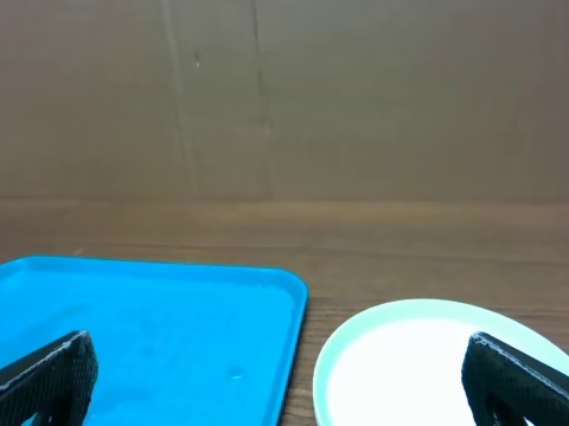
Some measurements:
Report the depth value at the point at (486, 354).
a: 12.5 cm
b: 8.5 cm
b
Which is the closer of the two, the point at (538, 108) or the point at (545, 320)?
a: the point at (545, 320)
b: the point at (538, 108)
a
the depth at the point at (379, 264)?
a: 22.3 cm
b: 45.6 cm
b
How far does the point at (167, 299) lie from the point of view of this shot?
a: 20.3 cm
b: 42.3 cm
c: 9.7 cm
b
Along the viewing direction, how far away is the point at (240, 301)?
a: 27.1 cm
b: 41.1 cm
b
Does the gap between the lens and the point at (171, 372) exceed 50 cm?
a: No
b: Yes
a
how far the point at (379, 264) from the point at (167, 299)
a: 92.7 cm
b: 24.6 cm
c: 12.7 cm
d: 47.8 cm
b
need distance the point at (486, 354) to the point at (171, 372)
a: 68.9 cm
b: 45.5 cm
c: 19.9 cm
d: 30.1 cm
d
